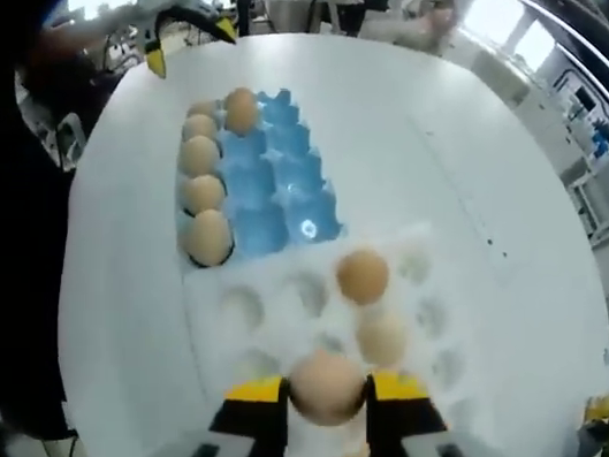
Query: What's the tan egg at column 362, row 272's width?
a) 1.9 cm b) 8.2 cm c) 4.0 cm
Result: c
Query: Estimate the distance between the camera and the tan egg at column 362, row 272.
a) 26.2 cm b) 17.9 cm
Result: b
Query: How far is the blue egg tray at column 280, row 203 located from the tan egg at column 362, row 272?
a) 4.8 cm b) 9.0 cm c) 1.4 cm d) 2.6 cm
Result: b
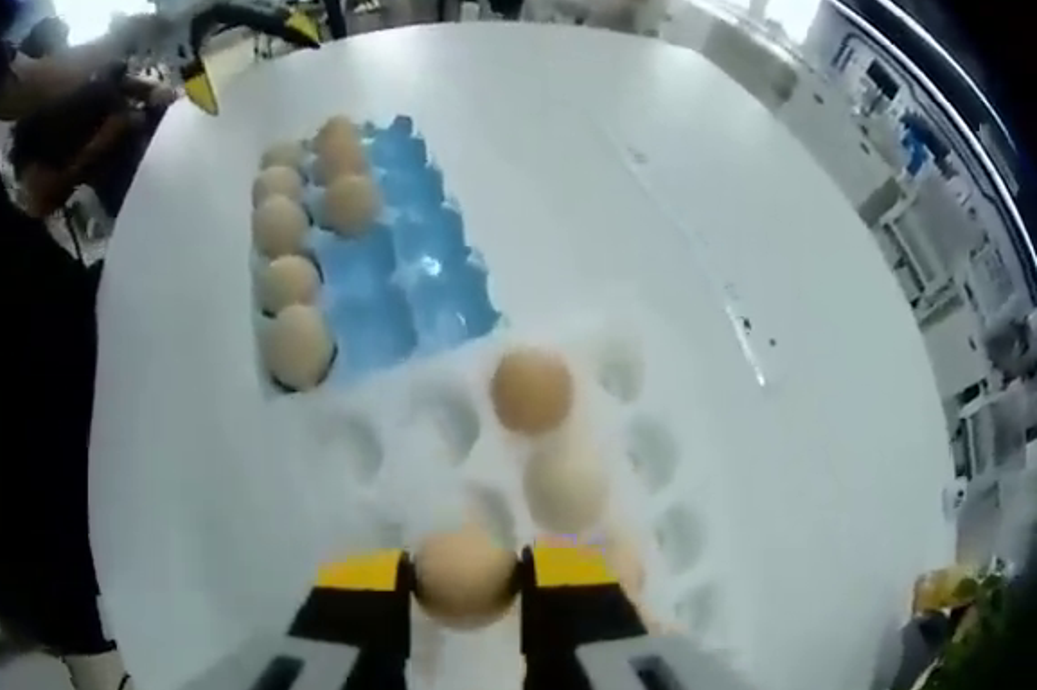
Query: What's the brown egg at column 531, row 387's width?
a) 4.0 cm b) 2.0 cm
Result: a
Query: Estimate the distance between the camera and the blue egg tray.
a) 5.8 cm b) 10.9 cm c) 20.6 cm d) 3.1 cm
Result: c
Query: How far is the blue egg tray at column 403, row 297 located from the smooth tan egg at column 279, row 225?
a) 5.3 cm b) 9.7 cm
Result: b
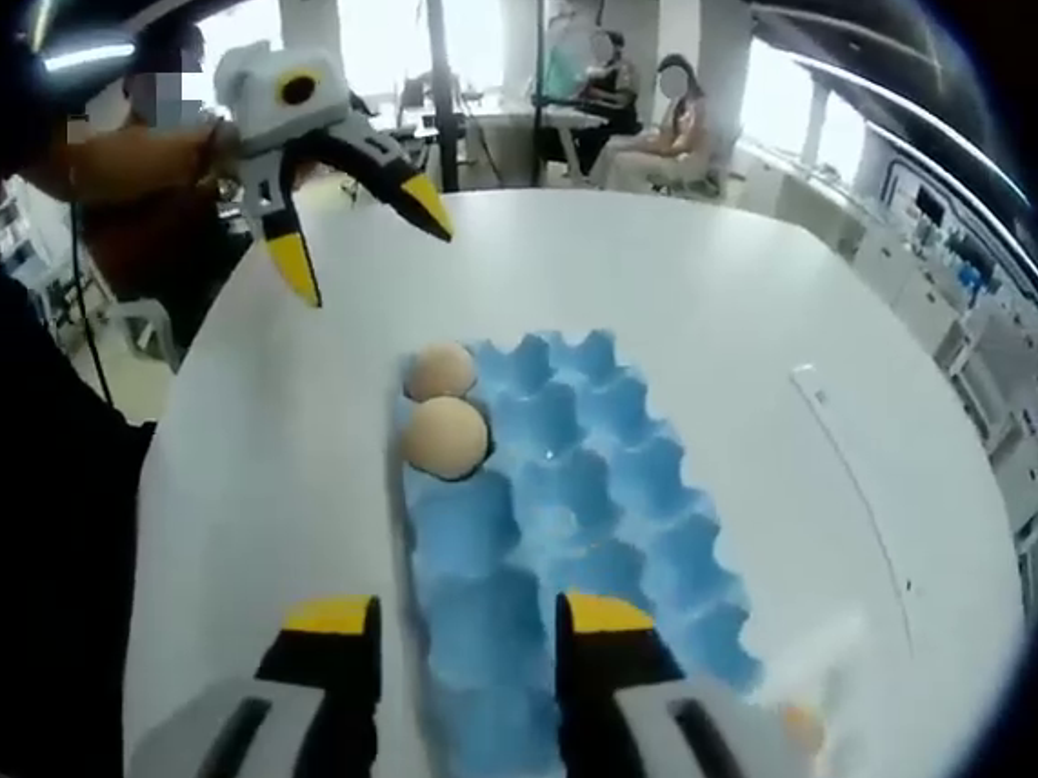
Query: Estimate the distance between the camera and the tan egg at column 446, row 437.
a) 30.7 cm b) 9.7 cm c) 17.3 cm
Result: c
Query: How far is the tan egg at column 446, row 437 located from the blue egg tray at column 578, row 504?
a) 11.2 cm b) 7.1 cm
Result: b
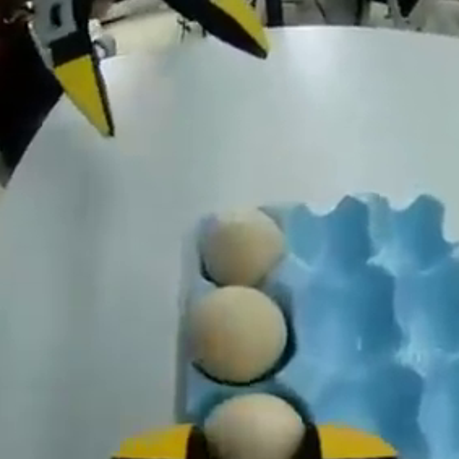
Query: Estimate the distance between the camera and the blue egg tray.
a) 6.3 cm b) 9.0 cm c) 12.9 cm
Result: c
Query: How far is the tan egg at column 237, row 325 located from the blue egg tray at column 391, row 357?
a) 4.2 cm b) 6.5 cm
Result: b
